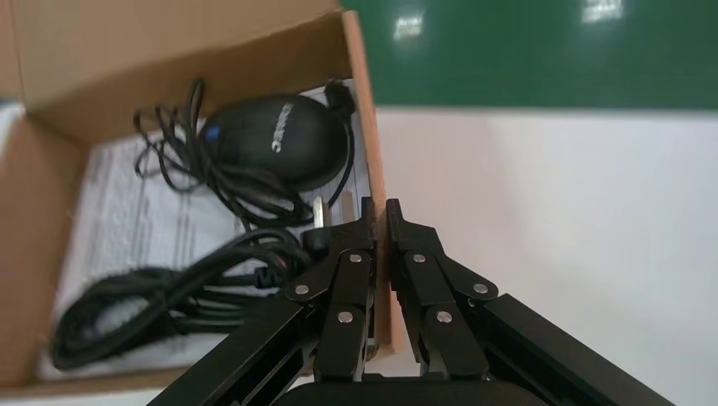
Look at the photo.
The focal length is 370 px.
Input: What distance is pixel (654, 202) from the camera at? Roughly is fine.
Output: 0.22 m.
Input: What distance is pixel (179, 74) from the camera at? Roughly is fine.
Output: 0.23 m.
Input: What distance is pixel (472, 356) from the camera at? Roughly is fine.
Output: 0.08 m.
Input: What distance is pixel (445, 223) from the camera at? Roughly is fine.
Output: 0.26 m.
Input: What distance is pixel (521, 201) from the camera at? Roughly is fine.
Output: 0.24 m.
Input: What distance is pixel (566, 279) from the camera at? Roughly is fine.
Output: 0.22 m.
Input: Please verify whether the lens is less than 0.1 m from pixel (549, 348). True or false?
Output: True.
